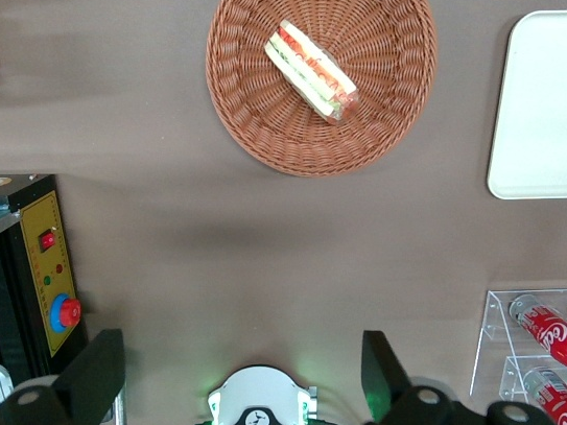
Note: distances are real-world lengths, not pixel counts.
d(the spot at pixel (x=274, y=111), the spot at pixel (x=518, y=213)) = 423 mm
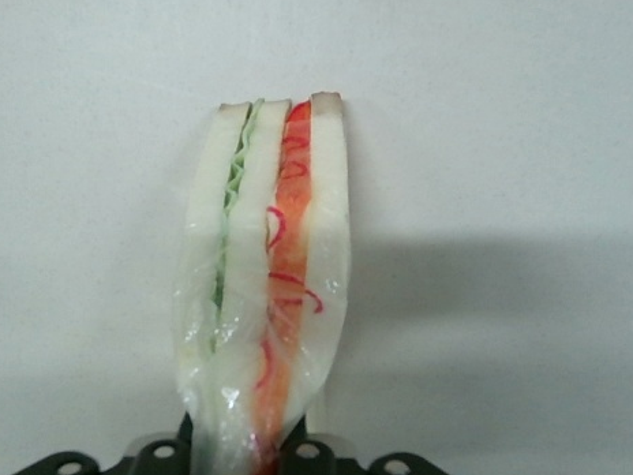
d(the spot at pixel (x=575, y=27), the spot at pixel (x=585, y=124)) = 36 mm
